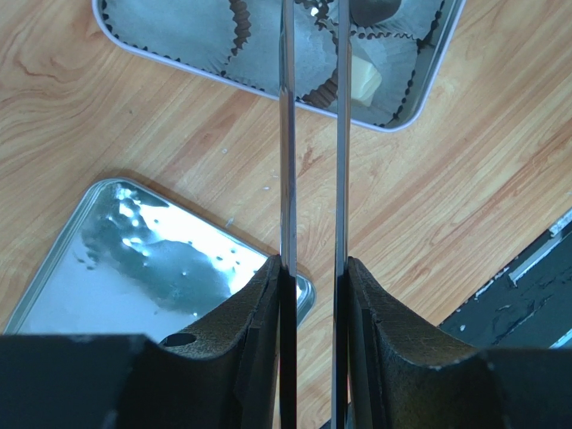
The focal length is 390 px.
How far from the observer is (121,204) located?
281mm

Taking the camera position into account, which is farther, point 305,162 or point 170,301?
point 170,301

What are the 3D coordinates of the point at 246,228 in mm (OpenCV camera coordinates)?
(-30, 11, 300)

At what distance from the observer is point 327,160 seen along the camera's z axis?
290mm

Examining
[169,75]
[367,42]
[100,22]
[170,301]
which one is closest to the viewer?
[100,22]

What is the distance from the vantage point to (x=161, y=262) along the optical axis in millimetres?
300

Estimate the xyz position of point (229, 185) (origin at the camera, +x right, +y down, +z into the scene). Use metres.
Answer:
(-0.041, -0.021, 0.288)

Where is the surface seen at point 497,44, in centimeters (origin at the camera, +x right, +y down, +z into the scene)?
(15.7, -12.6, 27.5)

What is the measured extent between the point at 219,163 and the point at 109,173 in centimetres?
7.4

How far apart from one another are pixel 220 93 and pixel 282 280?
0.598ft

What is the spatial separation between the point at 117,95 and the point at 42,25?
5.4 cm

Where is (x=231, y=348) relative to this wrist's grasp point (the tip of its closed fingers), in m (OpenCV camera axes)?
(-0.020, 0.002, -0.084)

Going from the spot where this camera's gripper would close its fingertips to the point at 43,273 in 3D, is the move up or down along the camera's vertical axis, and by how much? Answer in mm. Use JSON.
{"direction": "down", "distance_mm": 22}

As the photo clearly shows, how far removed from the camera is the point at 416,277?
1.096 feet

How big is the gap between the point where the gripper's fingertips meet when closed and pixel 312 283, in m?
0.178

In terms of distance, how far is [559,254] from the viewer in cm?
34.2

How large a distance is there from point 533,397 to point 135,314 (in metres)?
0.321

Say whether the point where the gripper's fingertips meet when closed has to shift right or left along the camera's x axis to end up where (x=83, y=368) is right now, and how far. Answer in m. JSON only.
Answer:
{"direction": "left", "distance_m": 0.028}

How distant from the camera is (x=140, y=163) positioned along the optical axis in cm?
27.5

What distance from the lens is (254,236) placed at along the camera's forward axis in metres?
0.303

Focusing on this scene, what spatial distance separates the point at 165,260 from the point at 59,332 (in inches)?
3.97

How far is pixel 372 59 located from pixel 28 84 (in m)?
0.215

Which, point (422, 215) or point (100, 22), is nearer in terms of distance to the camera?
point (100, 22)

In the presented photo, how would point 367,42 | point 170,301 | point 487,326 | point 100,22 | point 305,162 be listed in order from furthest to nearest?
point 487,326 > point 170,301 > point 305,162 > point 367,42 > point 100,22

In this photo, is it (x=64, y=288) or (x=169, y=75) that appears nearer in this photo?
(x=169, y=75)

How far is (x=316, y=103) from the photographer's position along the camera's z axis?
247 millimetres

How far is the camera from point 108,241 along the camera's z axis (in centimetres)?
28.9
